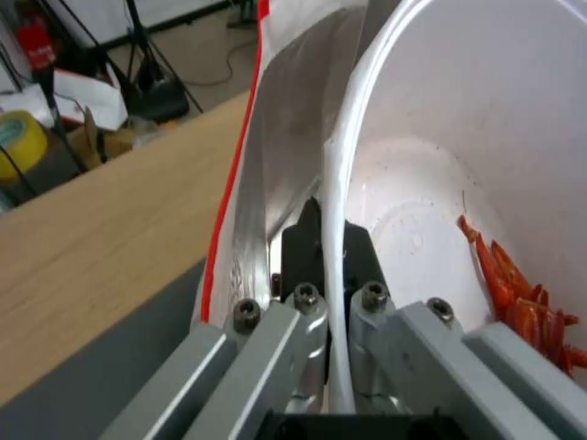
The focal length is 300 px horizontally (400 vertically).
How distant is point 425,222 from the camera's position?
0.23 m

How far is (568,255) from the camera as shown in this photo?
21.3 cm

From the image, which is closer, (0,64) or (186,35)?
(0,64)

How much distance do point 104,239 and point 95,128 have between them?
1.17 meters

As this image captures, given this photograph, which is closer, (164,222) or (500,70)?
(500,70)

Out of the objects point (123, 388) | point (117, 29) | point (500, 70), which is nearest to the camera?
point (500, 70)

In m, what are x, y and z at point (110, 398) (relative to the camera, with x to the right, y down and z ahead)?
(-0.202, 0.148, 0.322)

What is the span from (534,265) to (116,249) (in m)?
0.48

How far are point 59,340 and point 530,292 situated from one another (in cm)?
48.6

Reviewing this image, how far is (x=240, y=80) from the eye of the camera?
2.09 m

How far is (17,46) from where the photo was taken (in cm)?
168.0

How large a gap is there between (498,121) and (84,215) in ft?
1.75

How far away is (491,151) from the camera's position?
233mm

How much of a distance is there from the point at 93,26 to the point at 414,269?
275.0 centimetres

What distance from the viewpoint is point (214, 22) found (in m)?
2.54

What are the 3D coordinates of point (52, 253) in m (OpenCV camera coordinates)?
(-0.343, 0.037, 0.416)

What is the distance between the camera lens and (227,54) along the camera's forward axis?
2.28 m

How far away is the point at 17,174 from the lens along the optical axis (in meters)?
0.64

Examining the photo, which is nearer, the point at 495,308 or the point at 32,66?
the point at 495,308

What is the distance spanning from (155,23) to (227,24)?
57.7 centimetres

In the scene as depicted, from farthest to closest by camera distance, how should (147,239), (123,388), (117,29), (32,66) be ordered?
(117,29) → (32,66) → (147,239) → (123,388)

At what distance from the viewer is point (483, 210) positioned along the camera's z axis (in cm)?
24.0

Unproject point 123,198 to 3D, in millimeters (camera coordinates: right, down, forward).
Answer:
(-272, -25, 471)
